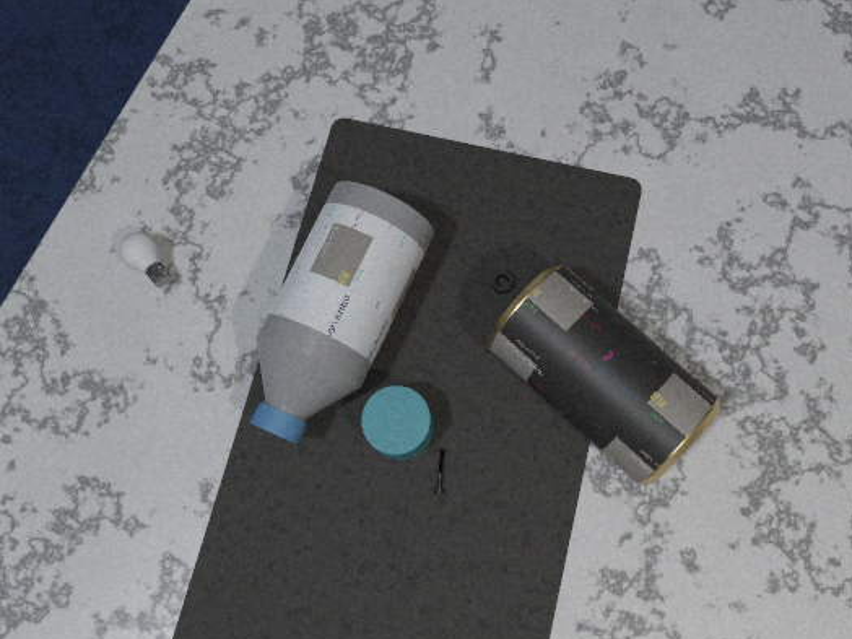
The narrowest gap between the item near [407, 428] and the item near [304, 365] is 1 cm.
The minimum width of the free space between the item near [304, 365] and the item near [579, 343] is 6 cm.
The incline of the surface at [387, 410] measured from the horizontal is 0°.
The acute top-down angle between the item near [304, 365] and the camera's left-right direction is 65°.
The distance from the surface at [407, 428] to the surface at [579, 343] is 11 cm.
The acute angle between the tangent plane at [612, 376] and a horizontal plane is 9°.
